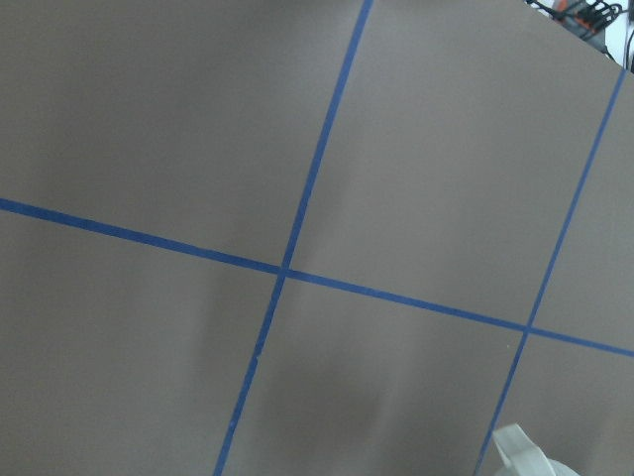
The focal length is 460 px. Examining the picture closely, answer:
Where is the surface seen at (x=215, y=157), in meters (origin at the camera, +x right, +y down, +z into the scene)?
(-0.103, -0.084, 0.465)

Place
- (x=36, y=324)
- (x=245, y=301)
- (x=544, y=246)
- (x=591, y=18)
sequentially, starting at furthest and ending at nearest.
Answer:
(x=591, y=18), (x=544, y=246), (x=245, y=301), (x=36, y=324)

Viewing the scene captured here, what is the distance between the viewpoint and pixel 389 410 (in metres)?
0.607

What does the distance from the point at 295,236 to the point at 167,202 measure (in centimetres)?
14.0

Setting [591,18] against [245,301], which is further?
[591,18]

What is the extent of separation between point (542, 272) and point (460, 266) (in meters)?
0.148

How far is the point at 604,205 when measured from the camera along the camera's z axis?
0.685m

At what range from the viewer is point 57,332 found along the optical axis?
0.440 meters

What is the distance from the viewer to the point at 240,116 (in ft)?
1.530

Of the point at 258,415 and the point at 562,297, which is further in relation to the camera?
the point at 562,297

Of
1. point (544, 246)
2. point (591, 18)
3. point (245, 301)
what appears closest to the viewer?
point (245, 301)

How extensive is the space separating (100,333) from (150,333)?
0.152 ft

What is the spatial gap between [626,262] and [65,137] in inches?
31.22

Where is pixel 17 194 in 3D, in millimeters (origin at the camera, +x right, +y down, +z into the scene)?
(-266, -40, 408)

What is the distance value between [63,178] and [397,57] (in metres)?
0.368

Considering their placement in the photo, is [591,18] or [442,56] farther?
[591,18]

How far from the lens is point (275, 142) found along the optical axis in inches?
19.07

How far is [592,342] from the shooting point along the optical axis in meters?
0.733

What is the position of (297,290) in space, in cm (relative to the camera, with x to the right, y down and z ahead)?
(-2.2, 5.7, 52.6)

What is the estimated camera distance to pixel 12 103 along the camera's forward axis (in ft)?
1.293

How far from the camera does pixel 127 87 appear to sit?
1.391ft

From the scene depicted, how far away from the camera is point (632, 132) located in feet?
2.221

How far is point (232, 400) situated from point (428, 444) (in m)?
0.300
